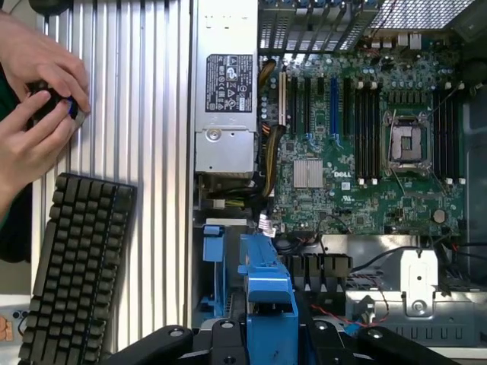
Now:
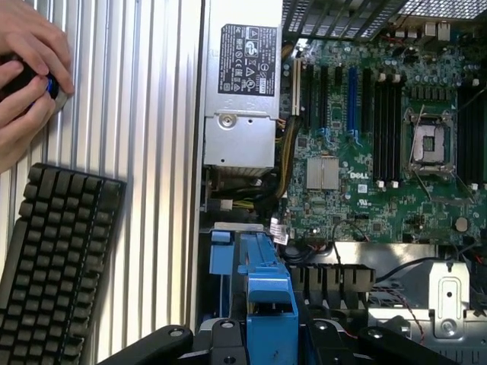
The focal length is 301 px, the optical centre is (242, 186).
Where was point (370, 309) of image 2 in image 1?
[347, 292]
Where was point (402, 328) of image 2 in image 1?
[368, 305]
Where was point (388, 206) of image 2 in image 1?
[370, 201]
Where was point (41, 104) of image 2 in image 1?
[64, 124]
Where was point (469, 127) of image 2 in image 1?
[445, 126]
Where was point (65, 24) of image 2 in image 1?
[81, 52]
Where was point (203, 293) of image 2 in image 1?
[201, 279]
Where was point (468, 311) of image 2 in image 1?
[437, 292]
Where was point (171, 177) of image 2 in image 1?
[176, 181]
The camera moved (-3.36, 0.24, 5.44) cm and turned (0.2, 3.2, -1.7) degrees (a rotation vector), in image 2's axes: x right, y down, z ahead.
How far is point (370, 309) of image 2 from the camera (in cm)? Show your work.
In image 1: (347, 292)
Lens distortion: small
Corrected for the turn = (347, 292) rotated by (-0.2, -3.2, 1.7) degrees = (325, 294)
Disparity in x = 325 - 370 = -45 px
Pixels from centre = 325 - 242 = 83 px
Depth = (focal length · move right - pixels from centre · move ahead) / disparity = (301 · (-3.36) - 83 · 5.44) / (-45) = (-1011.36 - 451.52) / (-45) = -1462.88 / (-45) = 32.5 cm
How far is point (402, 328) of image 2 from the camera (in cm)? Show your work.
In image 1: (368, 305)
Lens distortion: small
Corrected for the turn = (368, 305) rotated by (-0.2, -3.2, 1.7) degrees = (345, 307)
Disparity in x = 345 - 402 = -57 px
Pixels from centre = 345 - 242 = 103 px
Depth = (focal length · move right - pixels from centre · move ahead) / disparity = (301 · (-3.36) - 103 · 5.44) / (-57) = (-1011.36 - 560.32) / (-57) = -1571.68 / (-57) = 27.6 cm
